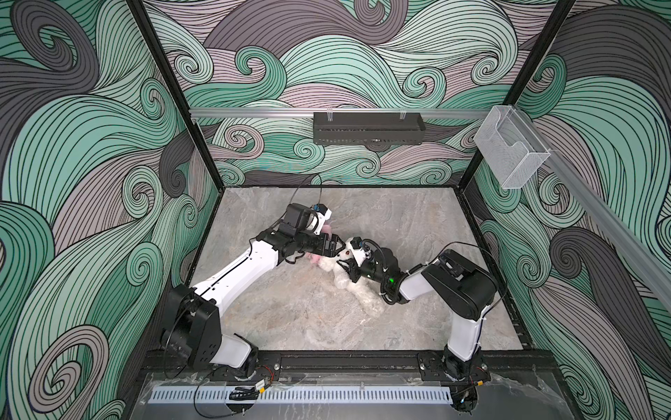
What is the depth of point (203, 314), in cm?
41.3
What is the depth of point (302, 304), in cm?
87.4
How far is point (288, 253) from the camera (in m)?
0.613
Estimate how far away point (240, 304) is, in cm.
87.4
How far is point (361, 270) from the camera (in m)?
0.822
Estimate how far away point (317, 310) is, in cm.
86.2
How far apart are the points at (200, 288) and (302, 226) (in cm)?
28.2
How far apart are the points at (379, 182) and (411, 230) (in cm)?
30.7
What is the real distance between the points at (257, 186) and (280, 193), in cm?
13.9
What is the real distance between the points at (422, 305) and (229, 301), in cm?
66.2
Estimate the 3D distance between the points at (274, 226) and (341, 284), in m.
0.305
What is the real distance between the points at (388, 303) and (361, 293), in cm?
12.9
